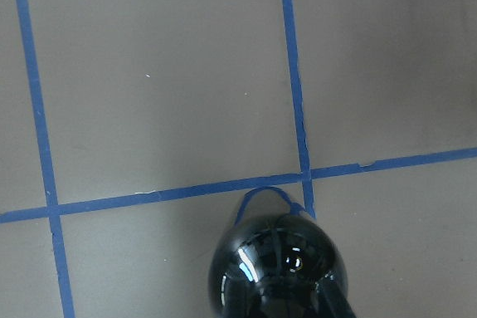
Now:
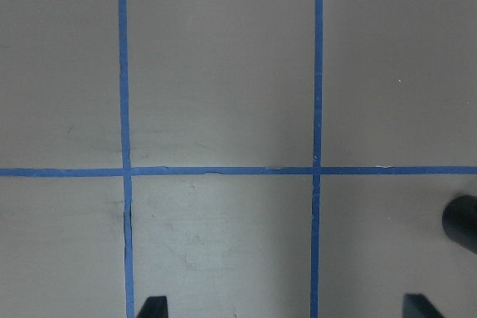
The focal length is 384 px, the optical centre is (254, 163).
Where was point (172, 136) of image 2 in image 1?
out of view
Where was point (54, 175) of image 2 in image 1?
out of view
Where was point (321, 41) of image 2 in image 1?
[29, 34]
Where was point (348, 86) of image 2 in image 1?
[78, 91]
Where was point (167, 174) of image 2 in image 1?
out of view
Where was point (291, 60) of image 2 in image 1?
out of view
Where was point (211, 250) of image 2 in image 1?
out of view
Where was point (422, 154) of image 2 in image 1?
[196, 168]
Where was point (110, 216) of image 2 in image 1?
out of view
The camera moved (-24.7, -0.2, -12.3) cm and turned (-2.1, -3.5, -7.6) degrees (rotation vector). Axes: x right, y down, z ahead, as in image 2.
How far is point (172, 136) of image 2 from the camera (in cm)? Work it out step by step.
Same point in image 1: out of view, so can't triangulate
Estimated depth ≈ 48.2 cm
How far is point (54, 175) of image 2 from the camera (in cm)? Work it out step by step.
Same point in image 1: out of view, so can't triangulate
Estimated depth ≈ 48.3 cm
